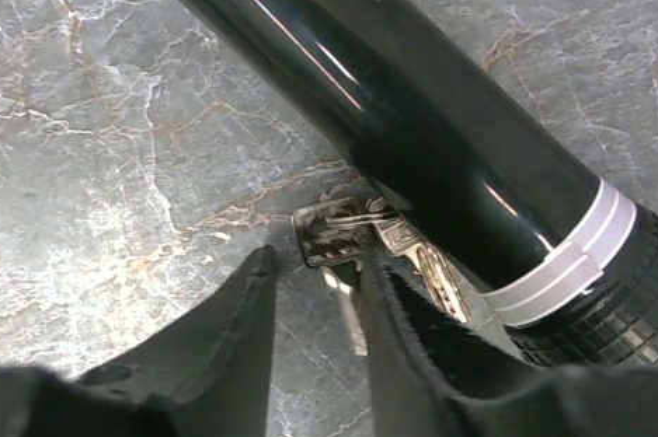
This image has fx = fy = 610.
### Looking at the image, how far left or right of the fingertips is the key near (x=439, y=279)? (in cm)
The left/right displacement of the key near (x=439, y=279) relative to the tool tip is 3.0 centimetres to the right.

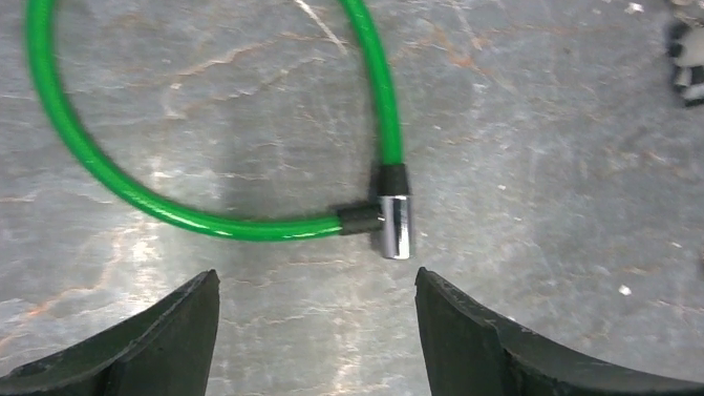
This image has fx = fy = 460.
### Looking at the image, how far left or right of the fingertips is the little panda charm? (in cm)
The left/right displacement of the little panda charm relative to the tool tip is 25.5 centimetres to the right.

